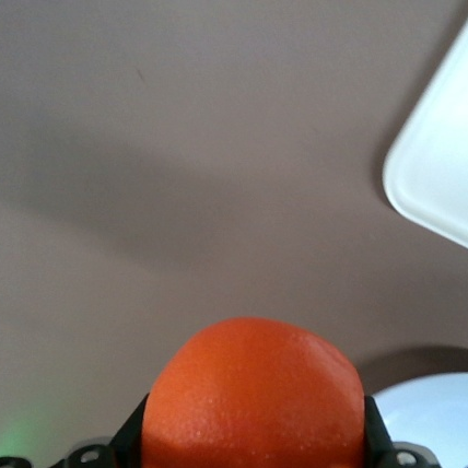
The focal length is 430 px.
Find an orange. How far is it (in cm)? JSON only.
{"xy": [253, 425], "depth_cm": 11.7}
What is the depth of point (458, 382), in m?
0.341
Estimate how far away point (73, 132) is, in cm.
29.2
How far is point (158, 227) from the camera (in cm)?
32.2
